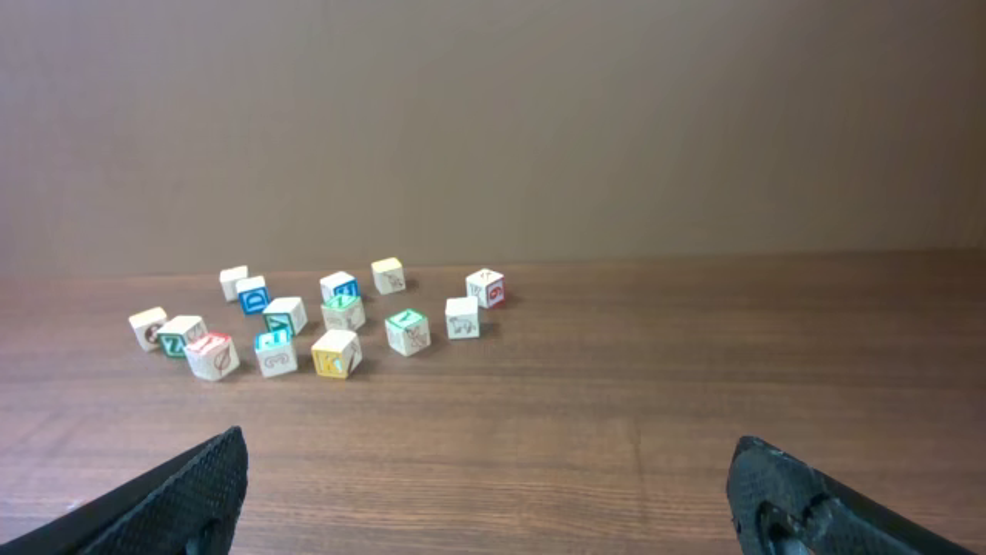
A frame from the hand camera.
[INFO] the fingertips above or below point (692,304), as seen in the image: below
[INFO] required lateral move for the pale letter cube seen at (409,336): left
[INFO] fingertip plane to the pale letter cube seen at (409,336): 32.8 cm
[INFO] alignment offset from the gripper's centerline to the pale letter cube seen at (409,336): left by 7.6 cm, down by 17.3 cm
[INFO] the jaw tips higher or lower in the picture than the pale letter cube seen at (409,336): lower
